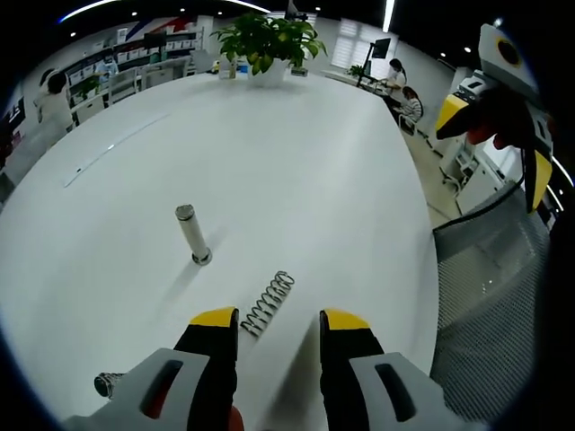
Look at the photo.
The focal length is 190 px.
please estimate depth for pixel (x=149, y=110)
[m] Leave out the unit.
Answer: 0.36
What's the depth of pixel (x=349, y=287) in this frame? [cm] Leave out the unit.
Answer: 15
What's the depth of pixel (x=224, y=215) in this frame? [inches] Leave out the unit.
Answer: 7
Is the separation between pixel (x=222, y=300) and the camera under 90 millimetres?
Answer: No
